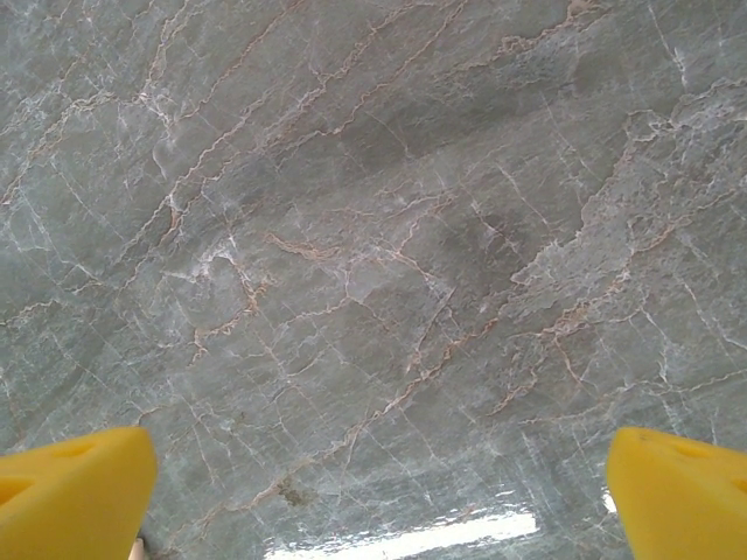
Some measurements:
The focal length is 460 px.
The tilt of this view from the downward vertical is 14°.
